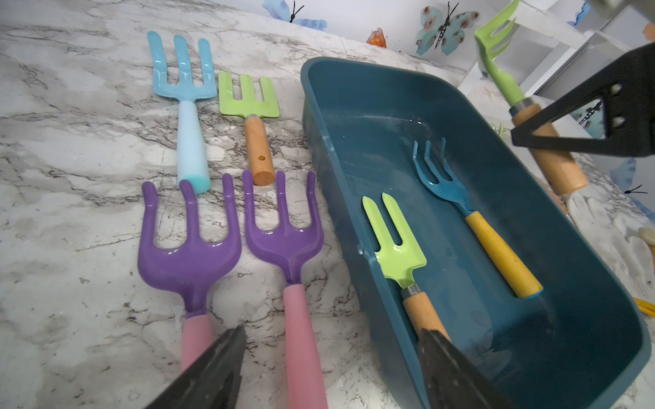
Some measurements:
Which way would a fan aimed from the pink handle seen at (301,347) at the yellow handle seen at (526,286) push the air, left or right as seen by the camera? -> Right
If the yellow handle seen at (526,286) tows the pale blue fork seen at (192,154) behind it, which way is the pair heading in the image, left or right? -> Right
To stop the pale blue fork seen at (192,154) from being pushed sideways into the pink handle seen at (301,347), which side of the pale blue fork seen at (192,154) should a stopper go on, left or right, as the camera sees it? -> Right
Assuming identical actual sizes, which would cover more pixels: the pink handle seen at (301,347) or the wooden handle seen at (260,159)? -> The pink handle
